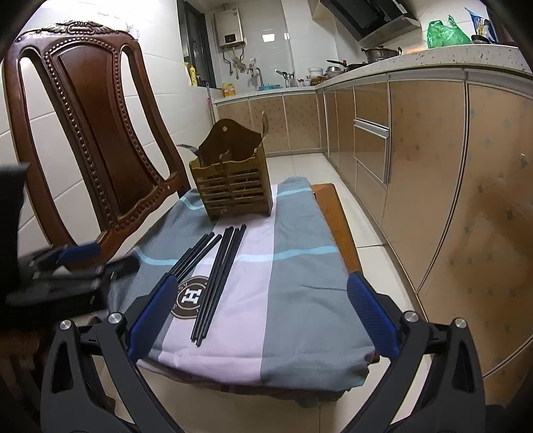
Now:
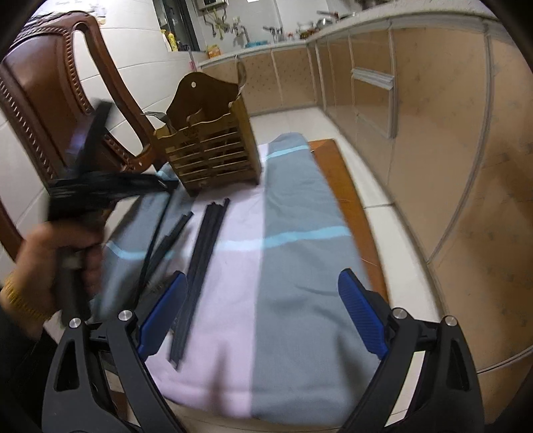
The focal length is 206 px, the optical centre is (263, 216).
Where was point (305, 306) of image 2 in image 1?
[305, 297]
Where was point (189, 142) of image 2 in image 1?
[217, 176]
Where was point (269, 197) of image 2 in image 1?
[278, 225]
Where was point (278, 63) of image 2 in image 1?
[288, 108]
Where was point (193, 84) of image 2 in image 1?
[225, 128]
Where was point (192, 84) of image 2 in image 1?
[223, 128]
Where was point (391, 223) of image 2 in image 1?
[382, 261]
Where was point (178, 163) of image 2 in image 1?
[205, 191]
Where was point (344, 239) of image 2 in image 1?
[334, 254]
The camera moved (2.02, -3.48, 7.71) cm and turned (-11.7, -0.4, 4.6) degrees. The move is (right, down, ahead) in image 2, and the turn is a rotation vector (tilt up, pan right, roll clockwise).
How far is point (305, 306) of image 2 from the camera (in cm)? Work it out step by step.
Same point in image 1: (305, 297)
Lens distortion: too large to triangulate
Depth by eye ≈ 16.5 cm
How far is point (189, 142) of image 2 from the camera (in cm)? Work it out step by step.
Same point in image 1: (217, 176)
Lens distortion: too large to triangulate
Depth by eye ≈ 29.0 cm
